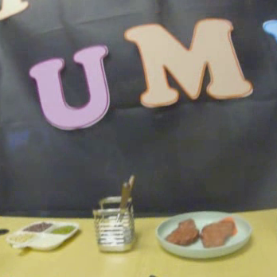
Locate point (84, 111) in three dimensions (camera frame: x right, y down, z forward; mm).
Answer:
(-192, -119, 940)

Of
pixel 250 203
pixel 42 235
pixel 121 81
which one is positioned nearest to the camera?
pixel 42 235

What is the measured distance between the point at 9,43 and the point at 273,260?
1284 millimetres

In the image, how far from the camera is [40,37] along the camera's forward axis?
0.99 meters

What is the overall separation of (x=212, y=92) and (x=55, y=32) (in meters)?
0.67

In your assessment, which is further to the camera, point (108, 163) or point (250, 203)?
point (108, 163)

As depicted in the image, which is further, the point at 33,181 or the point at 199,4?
the point at 33,181

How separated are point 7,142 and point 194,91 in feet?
2.52

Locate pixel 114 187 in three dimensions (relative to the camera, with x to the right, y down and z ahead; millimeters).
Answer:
(-82, 198, 909)

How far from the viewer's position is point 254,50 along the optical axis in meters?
0.81

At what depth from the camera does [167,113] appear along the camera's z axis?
0.87m

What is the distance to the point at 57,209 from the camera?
945mm

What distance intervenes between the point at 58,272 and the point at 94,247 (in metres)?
0.13

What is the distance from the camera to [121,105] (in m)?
0.91

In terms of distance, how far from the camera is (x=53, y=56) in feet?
3.19

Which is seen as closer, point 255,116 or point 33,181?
point 255,116

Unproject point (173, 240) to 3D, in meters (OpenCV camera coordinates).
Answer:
(0.080, 0.233, 0.496)

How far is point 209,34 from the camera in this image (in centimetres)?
84.0

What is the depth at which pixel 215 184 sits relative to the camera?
0.83 metres

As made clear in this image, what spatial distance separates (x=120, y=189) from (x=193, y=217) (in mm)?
356

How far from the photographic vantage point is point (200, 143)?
0.85 m

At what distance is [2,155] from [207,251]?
36.51 inches

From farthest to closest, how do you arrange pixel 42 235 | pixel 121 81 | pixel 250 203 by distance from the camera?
pixel 121 81 → pixel 250 203 → pixel 42 235
